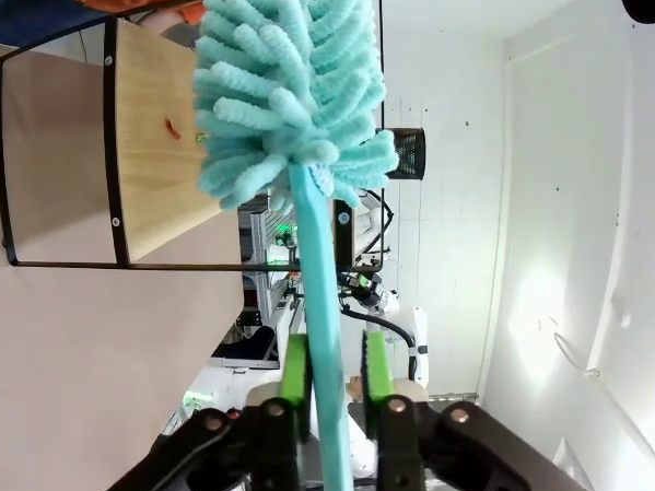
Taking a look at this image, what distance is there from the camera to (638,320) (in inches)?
64.58

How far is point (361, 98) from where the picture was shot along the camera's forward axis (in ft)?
0.433

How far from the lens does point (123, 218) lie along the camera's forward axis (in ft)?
0.924

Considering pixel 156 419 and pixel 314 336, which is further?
pixel 156 419

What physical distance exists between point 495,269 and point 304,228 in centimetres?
416.8

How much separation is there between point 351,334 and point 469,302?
4.330ft

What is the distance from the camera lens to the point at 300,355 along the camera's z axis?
0.135 metres

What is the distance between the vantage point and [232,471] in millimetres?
96

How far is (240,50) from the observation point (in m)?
0.127

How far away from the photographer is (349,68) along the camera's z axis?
13.1cm

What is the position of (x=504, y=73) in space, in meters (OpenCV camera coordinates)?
(1.729, -1.677, 3.364)

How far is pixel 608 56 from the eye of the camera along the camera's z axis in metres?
1.727

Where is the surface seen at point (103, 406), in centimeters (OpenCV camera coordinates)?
(-31.0, 22.2, 45.7)

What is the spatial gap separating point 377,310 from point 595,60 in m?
2.157

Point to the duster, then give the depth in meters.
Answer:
(291, 81), 0.126 meters

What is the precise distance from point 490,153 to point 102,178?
12.277 ft

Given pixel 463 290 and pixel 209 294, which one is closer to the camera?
pixel 209 294

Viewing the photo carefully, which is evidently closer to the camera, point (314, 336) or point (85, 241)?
point (314, 336)
